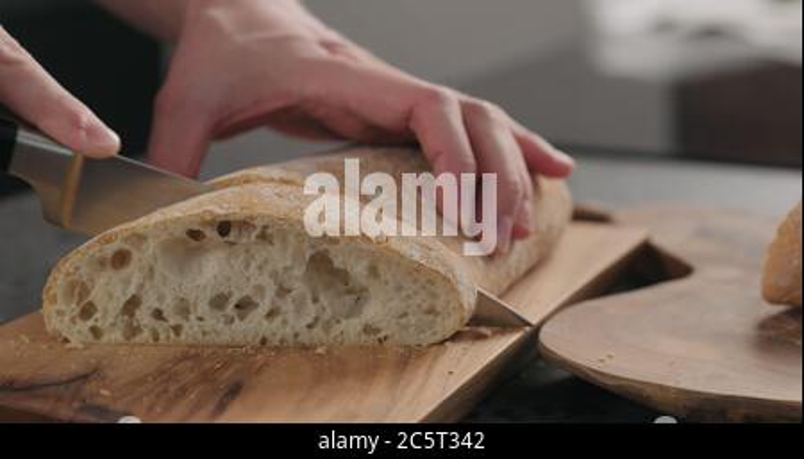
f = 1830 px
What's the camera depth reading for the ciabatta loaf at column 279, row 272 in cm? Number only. 52.5
